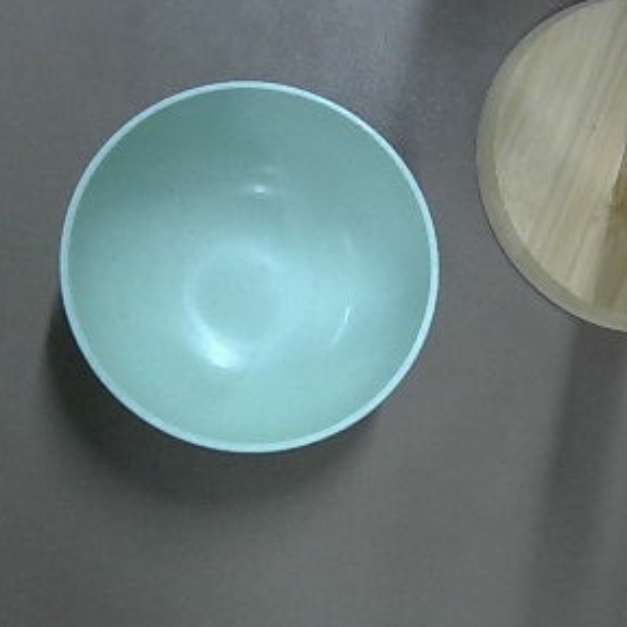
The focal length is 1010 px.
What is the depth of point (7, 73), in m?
0.409
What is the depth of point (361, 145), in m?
0.377
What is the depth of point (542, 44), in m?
0.437
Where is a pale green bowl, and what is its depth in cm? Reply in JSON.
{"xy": [250, 263], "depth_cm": 40.9}
